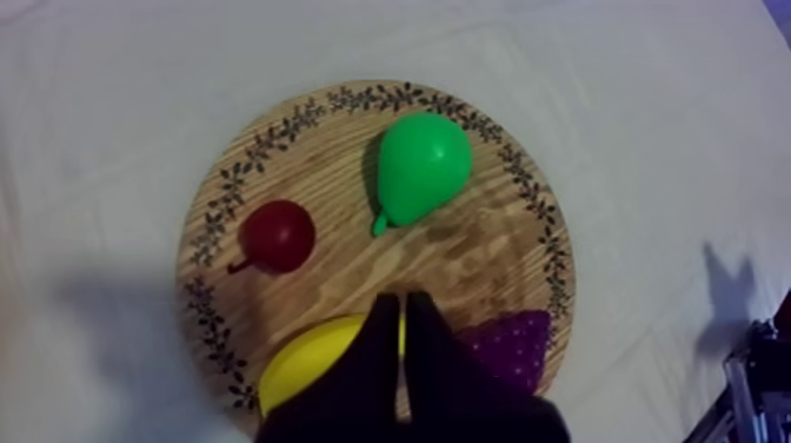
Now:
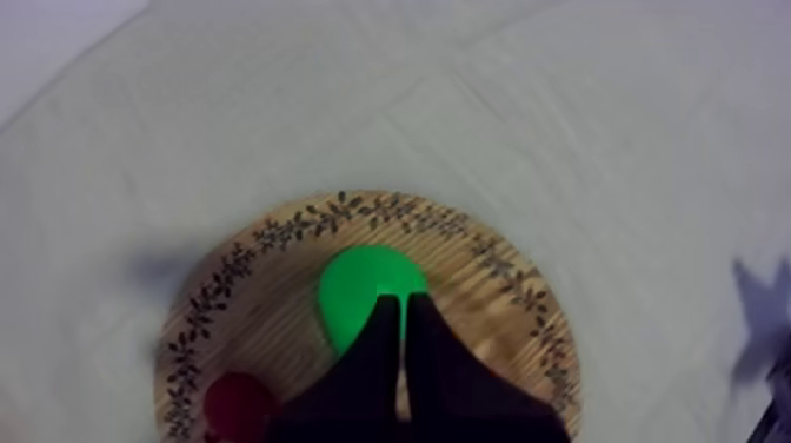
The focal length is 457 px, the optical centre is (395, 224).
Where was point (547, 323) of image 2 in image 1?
[553, 234]
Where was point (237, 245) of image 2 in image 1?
[311, 98]
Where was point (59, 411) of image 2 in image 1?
[75, 217]
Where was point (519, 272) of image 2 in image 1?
[536, 184]
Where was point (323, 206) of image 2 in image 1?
[390, 89]
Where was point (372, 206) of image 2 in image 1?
[430, 99]
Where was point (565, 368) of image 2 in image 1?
[563, 279]
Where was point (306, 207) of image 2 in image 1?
[377, 85]
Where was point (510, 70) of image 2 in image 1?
[547, 42]
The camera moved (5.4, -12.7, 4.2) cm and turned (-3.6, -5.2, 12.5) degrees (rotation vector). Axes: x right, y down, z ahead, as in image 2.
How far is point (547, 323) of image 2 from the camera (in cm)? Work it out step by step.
In image 1: (553, 234)
Lens distortion: too large to triangulate
Estimated depth: about 33.7 cm
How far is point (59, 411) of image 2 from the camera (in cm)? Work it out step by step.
In image 1: (75, 217)
Lens distortion: too large to triangulate
Estimated depth: about 27.5 cm
